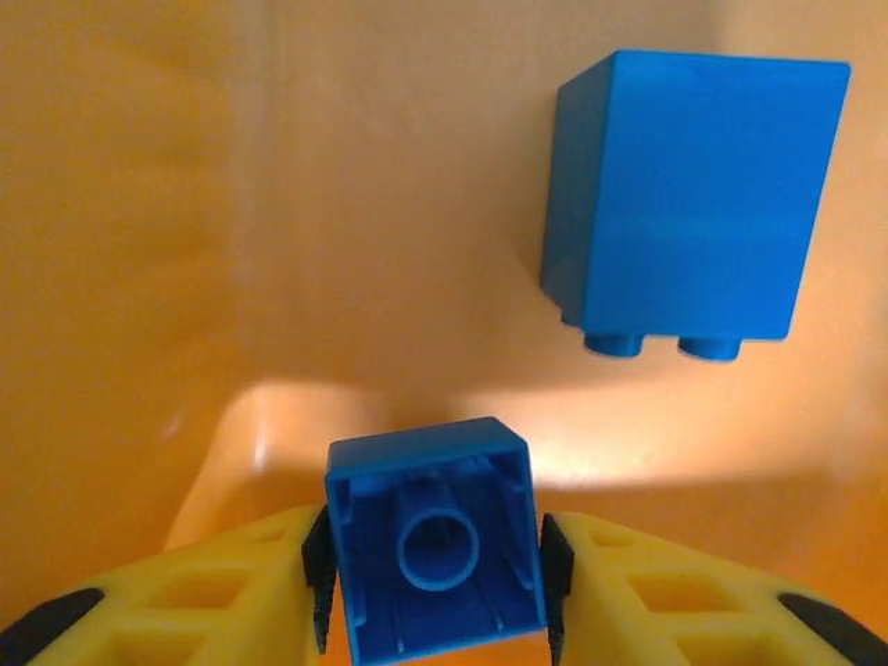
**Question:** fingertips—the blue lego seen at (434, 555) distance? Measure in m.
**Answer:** 0.003 m

